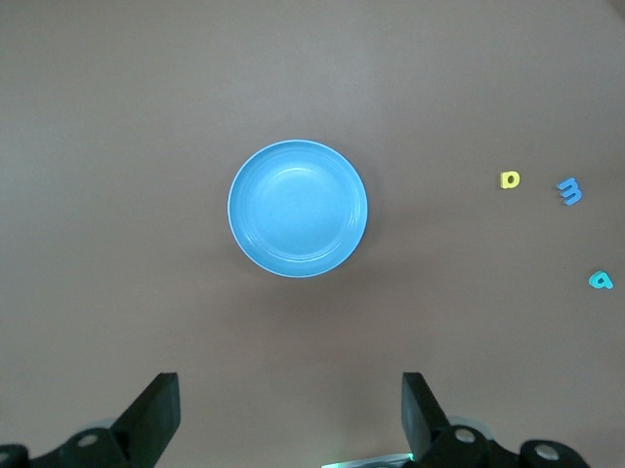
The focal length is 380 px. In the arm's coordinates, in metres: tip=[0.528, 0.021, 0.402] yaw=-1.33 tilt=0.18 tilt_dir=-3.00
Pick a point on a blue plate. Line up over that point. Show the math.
Blue plate: at (298, 197)
Going straight down, the gripper lands at: (313, 209)
Gap right in the picture ≈ -0.020 m
Gap up in the picture ≈ 0.018 m
Picture right, in the arm's axes = (cos(yaw), sin(yaw)) = (cos(-1.33), sin(-1.33)) = (0.238, -0.971)
Picture up, in the arm's axes = (-sin(yaw), cos(yaw)) = (0.971, 0.238)
Move = gap right × picture right + gap up × picture up = -0.020 × (0.238, -0.971) + 0.018 × (0.971, 0.238) = (0.013, 0.024) m
New position = tip + move = (0.528, 0.021) + (0.013, 0.024) = (0.541, 0.045) m
Distance to move = √(0.013² + 0.024²) = 0.027 m
Lined up before the move (within 0.02 m)? 0.027 ≥ 0.02, so no
